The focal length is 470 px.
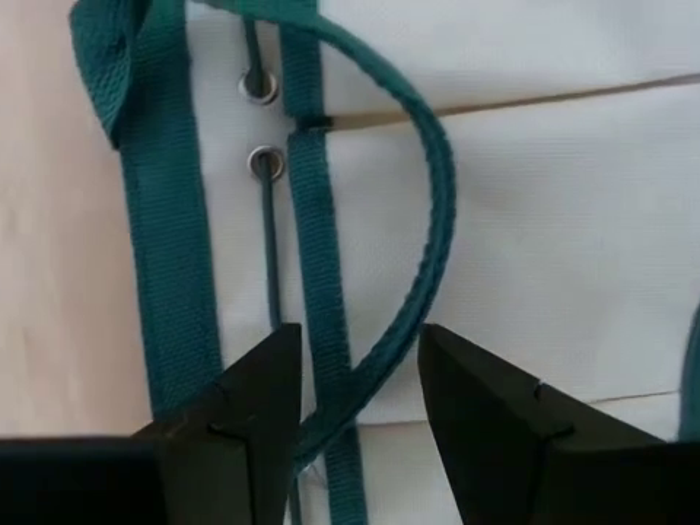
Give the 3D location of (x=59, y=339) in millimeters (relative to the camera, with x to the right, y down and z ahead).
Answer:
(-92, 24, 143)

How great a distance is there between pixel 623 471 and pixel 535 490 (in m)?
0.016

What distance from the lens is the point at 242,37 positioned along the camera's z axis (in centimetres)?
11.8

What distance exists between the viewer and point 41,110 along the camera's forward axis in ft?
0.435

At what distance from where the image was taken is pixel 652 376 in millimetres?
131

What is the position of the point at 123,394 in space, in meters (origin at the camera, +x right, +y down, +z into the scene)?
(-0.074, 0.043, 0.148)

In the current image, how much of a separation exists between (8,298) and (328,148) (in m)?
0.110

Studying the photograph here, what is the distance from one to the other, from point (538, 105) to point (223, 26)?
81 mm

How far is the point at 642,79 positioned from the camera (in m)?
0.121

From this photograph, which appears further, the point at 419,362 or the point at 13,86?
the point at 13,86

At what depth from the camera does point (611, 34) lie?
0.119m

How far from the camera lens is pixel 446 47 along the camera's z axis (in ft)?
0.383

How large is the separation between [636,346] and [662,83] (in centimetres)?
6.7

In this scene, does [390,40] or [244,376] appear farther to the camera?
[390,40]

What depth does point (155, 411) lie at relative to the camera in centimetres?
12.5

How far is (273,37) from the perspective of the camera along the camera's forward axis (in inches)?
4.61

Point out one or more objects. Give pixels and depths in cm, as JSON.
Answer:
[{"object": "green loop handle", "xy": [442, 219], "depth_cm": 12.2}]
